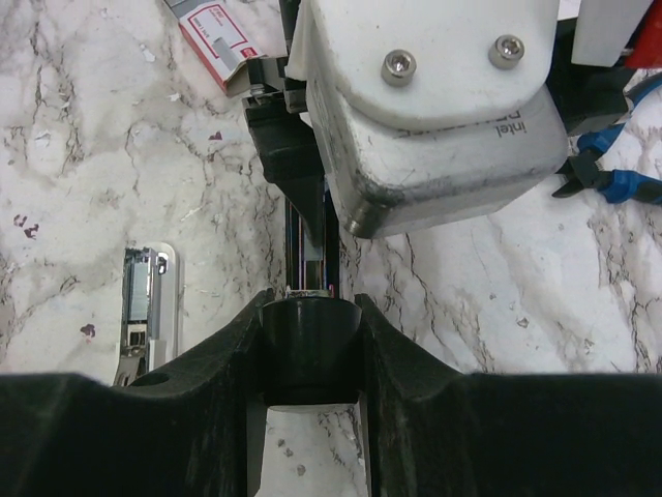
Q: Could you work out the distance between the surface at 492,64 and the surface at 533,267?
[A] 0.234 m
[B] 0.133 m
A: [A]
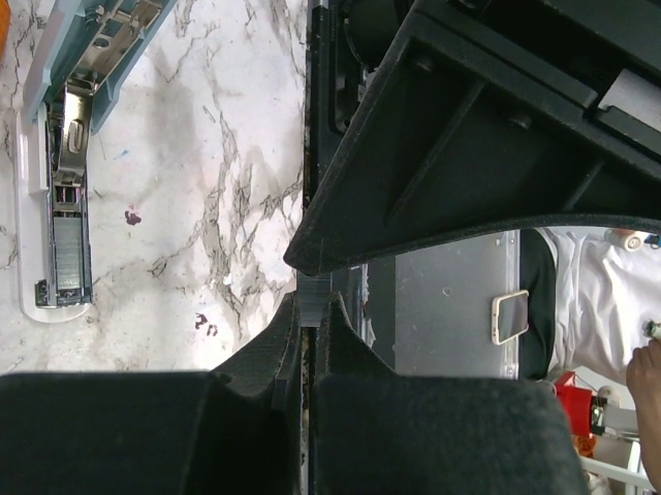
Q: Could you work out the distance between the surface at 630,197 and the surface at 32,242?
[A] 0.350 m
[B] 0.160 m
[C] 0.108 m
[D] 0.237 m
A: [D]
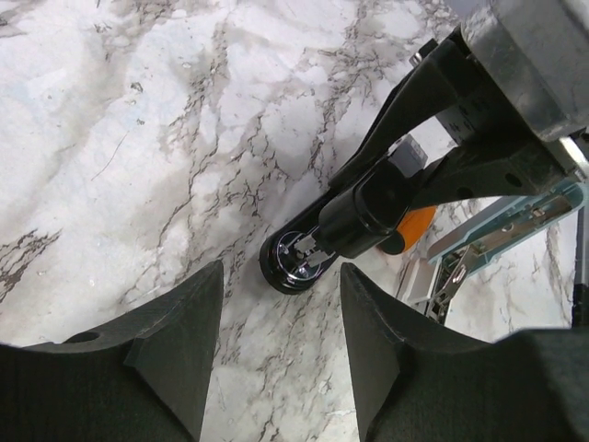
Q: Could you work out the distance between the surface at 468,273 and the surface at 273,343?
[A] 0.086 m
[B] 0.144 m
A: [B]
